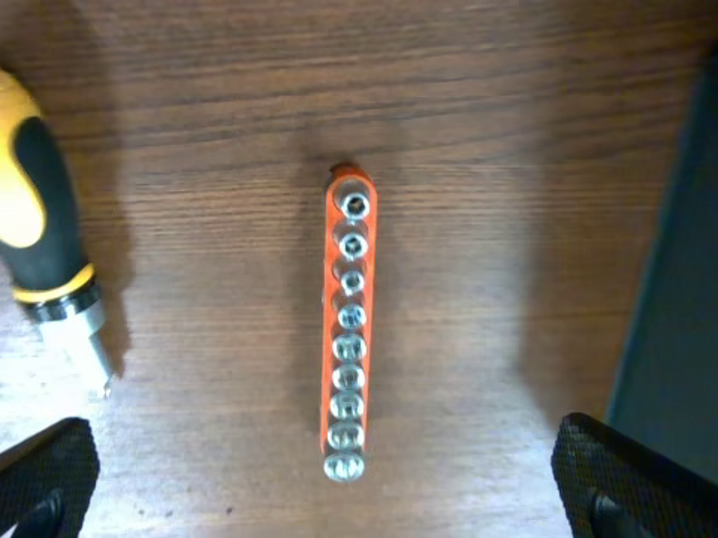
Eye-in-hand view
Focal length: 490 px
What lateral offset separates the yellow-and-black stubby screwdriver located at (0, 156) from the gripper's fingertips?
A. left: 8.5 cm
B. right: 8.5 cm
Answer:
A
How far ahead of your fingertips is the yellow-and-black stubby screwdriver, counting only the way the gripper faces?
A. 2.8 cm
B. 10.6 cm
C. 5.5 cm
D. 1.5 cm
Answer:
C
